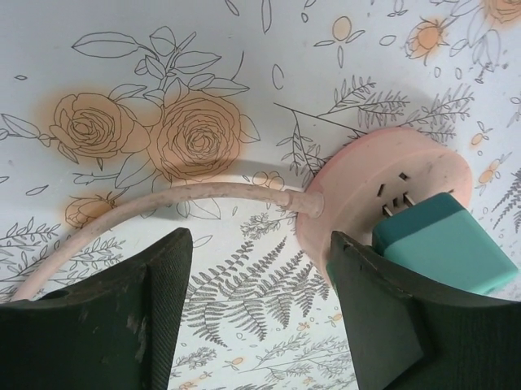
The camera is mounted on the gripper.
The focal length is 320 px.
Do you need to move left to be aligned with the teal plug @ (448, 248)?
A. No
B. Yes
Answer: A. No
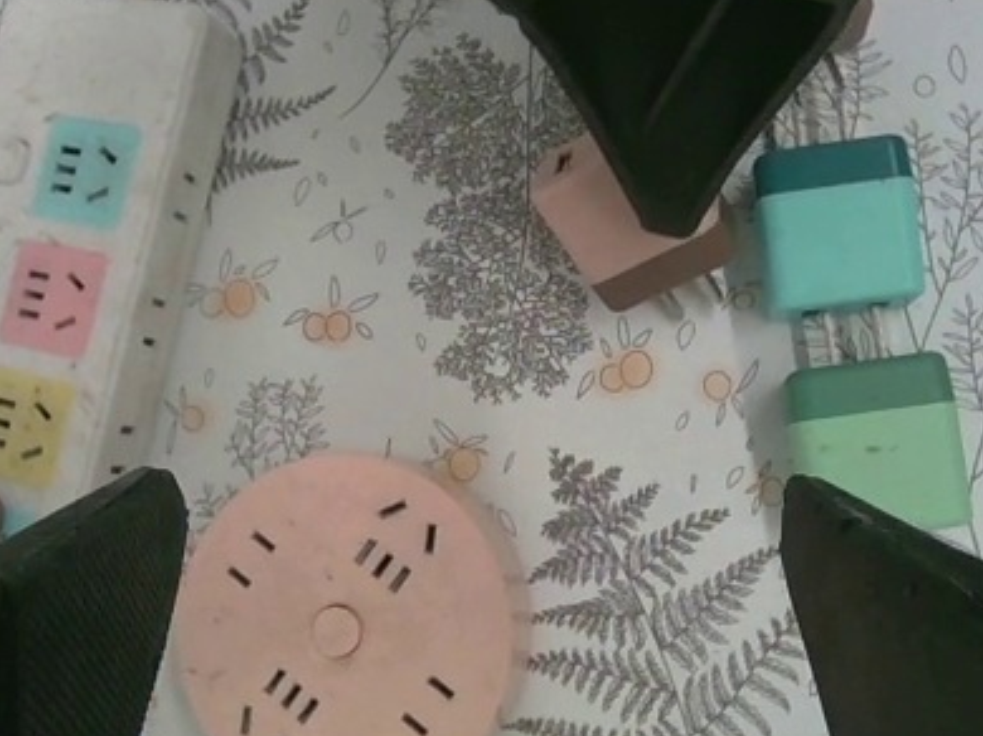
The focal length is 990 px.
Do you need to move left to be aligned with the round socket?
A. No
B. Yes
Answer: B. Yes
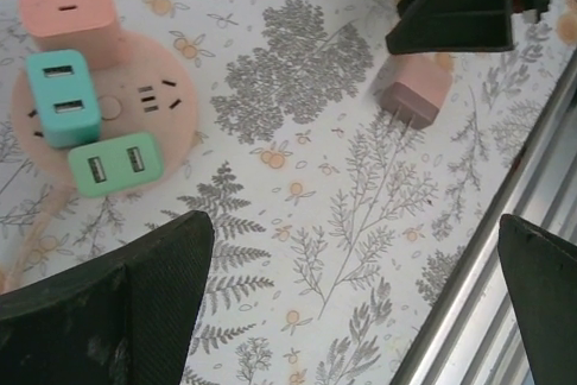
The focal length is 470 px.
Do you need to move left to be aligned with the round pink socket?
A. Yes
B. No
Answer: A. Yes
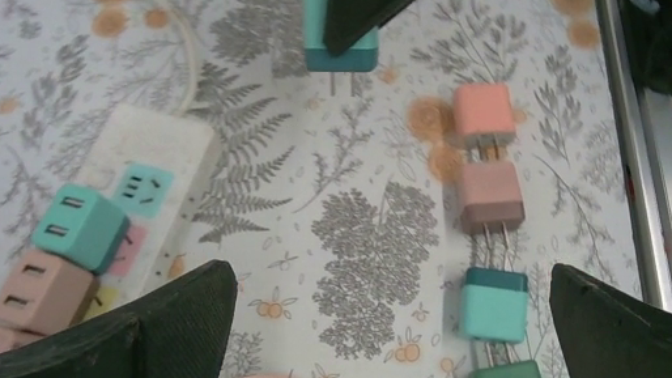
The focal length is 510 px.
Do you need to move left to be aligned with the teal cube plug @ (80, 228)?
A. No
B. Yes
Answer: B. Yes
